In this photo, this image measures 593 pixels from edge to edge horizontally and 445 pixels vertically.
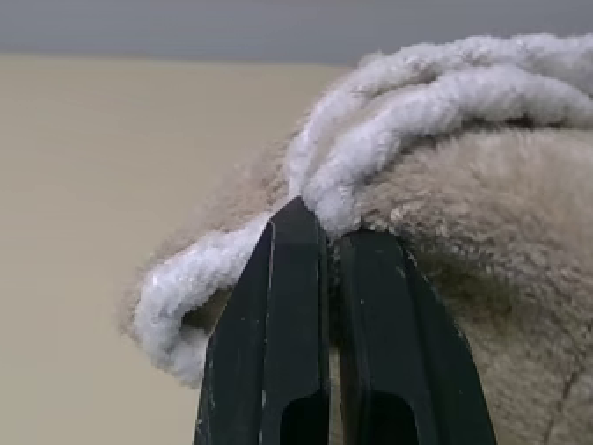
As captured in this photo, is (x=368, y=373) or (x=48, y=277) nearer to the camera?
(x=368, y=373)

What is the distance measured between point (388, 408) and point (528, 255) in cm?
4.7

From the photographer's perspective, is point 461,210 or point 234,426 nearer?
point 234,426

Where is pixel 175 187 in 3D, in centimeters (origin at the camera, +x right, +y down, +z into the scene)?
(-10.2, -3.0, 57.8)

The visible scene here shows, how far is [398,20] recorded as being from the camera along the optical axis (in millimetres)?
1009

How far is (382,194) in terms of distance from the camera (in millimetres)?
115

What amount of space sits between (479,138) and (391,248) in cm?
2.7

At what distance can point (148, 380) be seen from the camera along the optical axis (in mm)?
361

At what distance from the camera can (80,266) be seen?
18.18 inches

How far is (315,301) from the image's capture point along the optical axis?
0.312 ft

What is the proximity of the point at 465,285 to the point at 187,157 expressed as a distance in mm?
539

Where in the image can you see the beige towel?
(544, 273)

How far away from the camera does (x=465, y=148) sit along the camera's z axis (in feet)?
0.39

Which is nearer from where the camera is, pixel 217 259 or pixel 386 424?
pixel 386 424

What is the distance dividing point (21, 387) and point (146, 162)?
0.31 meters

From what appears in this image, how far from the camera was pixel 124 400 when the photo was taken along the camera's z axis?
348 millimetres

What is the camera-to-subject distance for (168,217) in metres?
0.53

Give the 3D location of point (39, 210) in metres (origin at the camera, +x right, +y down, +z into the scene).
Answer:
(-0.202, -0.010, 0.535)
